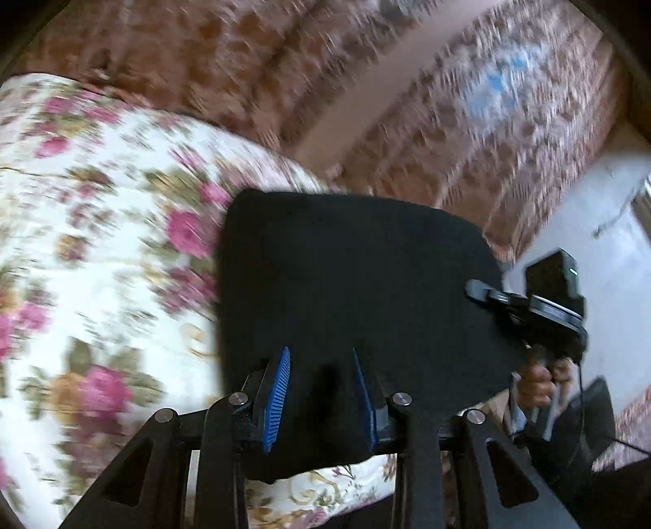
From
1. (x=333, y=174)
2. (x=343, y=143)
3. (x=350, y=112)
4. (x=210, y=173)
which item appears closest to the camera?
(x=210, y=173)

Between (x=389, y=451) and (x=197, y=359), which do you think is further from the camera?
(x=197, y=359)

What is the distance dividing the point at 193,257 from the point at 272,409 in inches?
7.16

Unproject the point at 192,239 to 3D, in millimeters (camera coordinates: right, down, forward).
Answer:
(-126, -44, 222)

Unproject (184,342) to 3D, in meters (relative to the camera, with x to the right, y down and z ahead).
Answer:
(-0.101, 0.044, 0.162)

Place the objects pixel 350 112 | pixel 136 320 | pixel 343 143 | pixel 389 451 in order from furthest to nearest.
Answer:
pixel 343 143 → pixel 350 112 → pixel 136 320 → pixel 389 451

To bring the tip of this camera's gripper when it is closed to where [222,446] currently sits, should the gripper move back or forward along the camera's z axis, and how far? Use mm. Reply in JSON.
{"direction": "back", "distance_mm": 77}

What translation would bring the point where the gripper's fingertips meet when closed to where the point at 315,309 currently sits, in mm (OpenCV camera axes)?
(-3, -16, 51)

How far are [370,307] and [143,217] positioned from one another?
8.88 inches

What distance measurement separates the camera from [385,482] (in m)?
0.202

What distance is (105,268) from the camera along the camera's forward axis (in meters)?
0.144

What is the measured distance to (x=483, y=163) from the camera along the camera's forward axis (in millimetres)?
541

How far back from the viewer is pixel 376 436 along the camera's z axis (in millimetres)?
65

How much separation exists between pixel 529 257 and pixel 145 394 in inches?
70.60

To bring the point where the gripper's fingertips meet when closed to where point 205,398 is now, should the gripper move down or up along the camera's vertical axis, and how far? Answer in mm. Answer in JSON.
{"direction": "down", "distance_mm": 46}

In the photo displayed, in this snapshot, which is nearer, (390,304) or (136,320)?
(136,320)

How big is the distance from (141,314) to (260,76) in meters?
0.466

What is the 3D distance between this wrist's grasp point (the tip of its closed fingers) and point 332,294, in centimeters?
6.7

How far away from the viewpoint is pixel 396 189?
691mm

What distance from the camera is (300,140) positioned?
503mm

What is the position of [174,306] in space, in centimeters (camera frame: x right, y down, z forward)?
(-11.5, 1.8, 17.3)

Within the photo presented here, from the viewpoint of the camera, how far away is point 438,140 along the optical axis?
53.7 cm

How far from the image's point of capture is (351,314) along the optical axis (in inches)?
7.32

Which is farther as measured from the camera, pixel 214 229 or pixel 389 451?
pixel 214 229

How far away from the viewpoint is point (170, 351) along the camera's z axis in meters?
0.150

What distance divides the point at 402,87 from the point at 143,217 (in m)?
0.512

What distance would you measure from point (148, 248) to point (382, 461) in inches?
12.01
